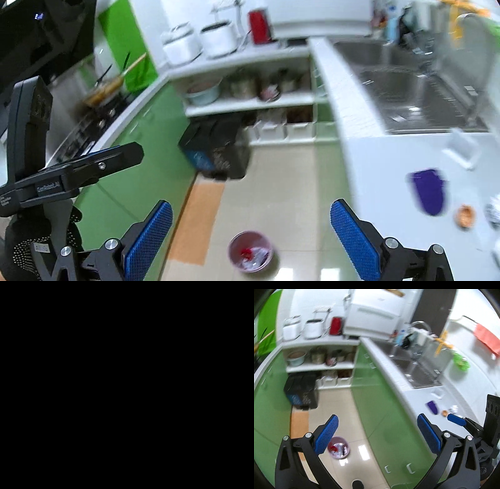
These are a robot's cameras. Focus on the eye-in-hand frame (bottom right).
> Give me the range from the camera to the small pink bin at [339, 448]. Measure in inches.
29.7 inches
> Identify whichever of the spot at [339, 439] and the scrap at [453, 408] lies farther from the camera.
the spot at [339, 439]
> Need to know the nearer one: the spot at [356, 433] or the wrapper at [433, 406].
the wrapper at [433, 406]
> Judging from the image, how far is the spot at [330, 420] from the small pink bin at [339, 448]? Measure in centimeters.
93.0 centimeters
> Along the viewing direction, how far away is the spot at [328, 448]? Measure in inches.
26.2 inches
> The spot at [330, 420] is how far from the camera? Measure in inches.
3.6 inches
